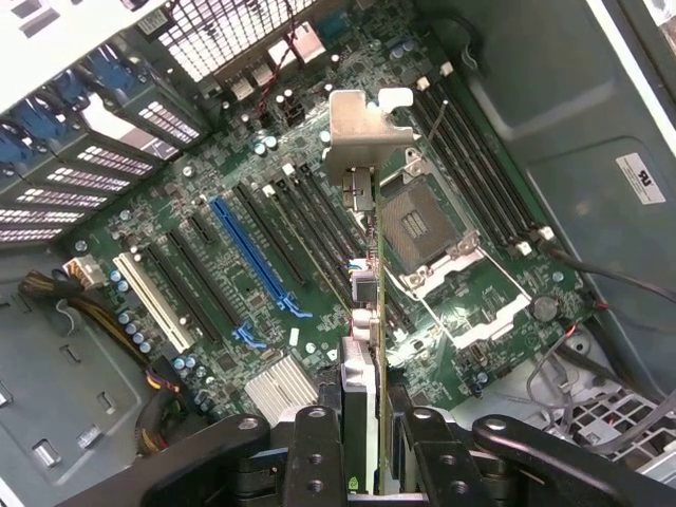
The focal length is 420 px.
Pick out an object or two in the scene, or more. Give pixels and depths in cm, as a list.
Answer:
- silver metal bracket (358, 132): 14.7 cm
- green motherboard (211, 317): 32.2 cm

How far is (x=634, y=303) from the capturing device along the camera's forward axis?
0.288 m

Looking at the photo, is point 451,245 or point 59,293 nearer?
point 59,293

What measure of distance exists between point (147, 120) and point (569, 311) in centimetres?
33.3

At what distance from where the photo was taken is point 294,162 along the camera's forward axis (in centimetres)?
31.3

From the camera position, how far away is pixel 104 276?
0.315 m

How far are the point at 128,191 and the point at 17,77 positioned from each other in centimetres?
15.4

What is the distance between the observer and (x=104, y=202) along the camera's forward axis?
0.991 ft

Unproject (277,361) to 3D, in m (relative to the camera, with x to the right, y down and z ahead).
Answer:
(-0.047, 0.081, 0.325)

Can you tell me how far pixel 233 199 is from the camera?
0.315m

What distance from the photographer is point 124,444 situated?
0.258 meters

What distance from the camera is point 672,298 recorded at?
9.46 inches

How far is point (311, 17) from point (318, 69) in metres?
0.035

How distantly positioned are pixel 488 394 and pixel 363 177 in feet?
0.803

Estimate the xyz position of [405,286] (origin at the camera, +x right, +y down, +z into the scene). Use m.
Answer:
(0.053, 0.022, 0.323)

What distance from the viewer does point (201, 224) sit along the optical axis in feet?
1.025

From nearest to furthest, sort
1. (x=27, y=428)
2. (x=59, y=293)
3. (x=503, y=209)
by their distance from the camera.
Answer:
(x=27, y=428) < (x=59, y=293) < (x=503, y=209)

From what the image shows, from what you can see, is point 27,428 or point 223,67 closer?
point 27,428
